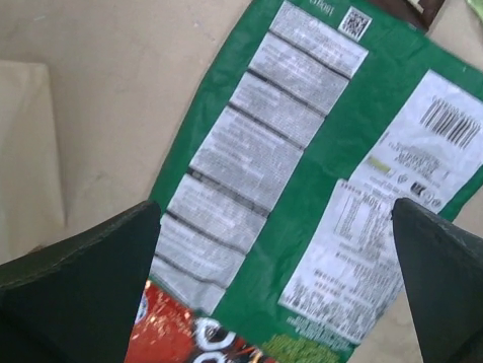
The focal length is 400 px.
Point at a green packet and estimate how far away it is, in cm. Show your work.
Pixel: (328, 113)
Endpoints: (230, 330), (412, 27)
Size in pixels = √((412 - 230)² + (330 - 27)²) = 353 px
Real size ≈ 22.8 cm
Depth = focal length × real size / size in pixels = 400 × 22.8 / 353 = 25.8 cm
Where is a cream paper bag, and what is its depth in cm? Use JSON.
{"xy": [15, 211], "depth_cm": 24.0}
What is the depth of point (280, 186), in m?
0.259
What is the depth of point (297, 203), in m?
0.258
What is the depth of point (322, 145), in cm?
26.5
